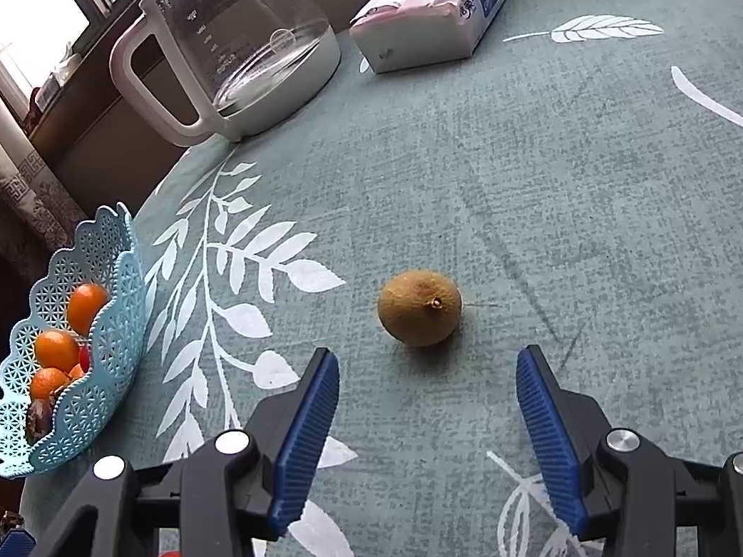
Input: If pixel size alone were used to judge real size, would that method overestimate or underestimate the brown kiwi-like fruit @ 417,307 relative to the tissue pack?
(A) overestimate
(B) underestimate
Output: (A) overestimate
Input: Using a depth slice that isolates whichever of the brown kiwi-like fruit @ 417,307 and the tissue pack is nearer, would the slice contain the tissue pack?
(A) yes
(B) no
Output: (B) no
